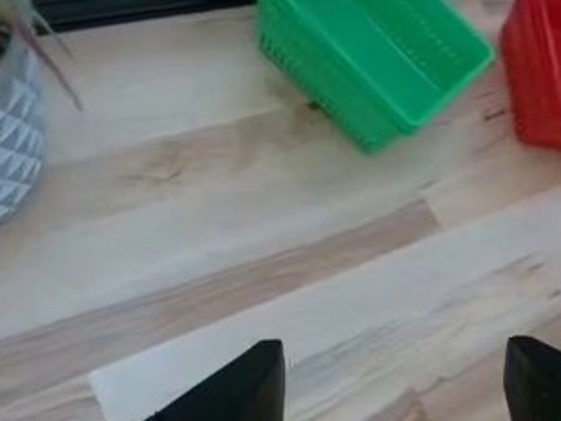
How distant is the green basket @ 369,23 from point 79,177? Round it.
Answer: 27 cm
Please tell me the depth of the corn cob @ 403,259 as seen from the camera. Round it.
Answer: not in view
